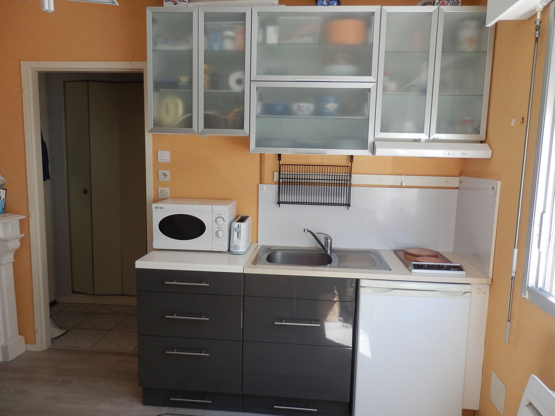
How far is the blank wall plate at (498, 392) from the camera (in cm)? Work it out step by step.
Edge pixels: (493, 371), (502, 414)
Actual size ≈ 22.1 cm
Apparent size = √((502 - 493)² + (414 - 371)²) = 44 px
Focal length ≈ 400 px
Distance = focal length × actual size / apparent size = 400 × 22.1 / 44 = 200.9 cm
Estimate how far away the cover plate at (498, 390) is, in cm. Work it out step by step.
Edge pixels: (492, 371), (501, 415)
Actual size ≈ 22.1 cm
Apparent size = √((501 - 492)² + (415 - 371)²) = 45 px
Distance = focal length × actual size / apparent size = 400 × 22.1 / 45 = 196.4 cm
